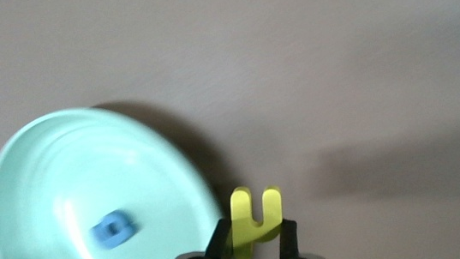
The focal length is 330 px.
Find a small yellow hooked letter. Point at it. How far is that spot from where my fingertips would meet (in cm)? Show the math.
Where the fingertips would meet: at (255, 249), depth ≈ 16.4 cm
Small yellow hooked letter: at (248, 231), depth ≈ 14.7 cm
Ahead = object depth − fingertip depth = 14.7 − 16.4 = -1.7 cm
Right of the fingertips ≈ -0.2 cm
Down from the fingertips ≈ -1.4 cm
Distance = √(ahead² + right² + down²) = √((-1.7)² + (-0.2)² + (-1.4)²) = 2.2 cm
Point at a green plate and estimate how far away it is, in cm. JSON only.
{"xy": [77, 166], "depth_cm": 25.6}
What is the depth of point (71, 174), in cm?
25.9
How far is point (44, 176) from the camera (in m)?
0.26
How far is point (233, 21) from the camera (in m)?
0.21
